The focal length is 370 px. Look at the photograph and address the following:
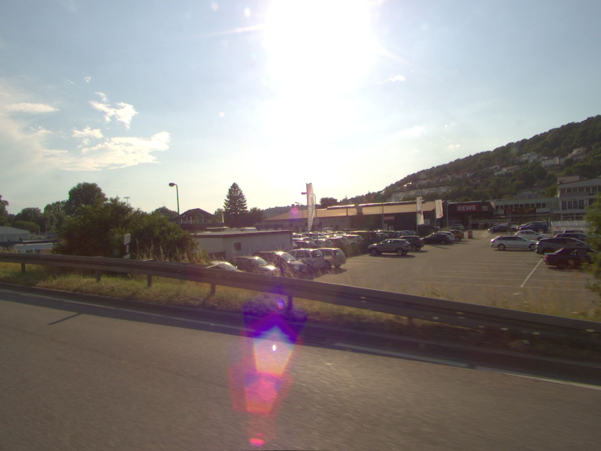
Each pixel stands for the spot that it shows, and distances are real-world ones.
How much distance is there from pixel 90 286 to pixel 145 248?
529 centimetres

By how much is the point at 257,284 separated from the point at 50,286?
6.17 meters

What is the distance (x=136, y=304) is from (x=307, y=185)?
27.1 m

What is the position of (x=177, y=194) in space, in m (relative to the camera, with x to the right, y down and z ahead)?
(-7.58, -1.87, 22.53)

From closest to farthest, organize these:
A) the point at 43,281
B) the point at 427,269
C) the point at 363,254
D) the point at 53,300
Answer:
the point at 53,300
the point at 43,281
the point at 427,269
the point at 363,254

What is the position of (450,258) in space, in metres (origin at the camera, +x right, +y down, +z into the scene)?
(13.70, 2.89, 34.20)

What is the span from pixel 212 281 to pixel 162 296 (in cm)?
130

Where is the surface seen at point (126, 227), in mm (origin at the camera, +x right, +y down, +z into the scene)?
(-6932, 81, 14440)

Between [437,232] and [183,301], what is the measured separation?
63.1 metres

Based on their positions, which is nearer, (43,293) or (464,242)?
(43,293)

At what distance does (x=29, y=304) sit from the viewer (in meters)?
7.64

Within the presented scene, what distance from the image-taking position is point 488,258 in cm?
3344

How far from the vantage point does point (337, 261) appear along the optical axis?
90.2ft

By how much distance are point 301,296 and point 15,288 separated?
8.55m

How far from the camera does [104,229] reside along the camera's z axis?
13.2 m

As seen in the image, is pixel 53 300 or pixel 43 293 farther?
pixel 43 293

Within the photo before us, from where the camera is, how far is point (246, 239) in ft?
88.3

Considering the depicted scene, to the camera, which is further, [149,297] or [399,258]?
[399,258]

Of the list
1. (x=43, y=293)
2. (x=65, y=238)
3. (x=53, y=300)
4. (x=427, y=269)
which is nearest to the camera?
(x=53, y=300)

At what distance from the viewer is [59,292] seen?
337 inches

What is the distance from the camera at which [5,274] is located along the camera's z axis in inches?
435

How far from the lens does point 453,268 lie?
27.2 m

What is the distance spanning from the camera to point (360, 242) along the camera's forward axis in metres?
41.5
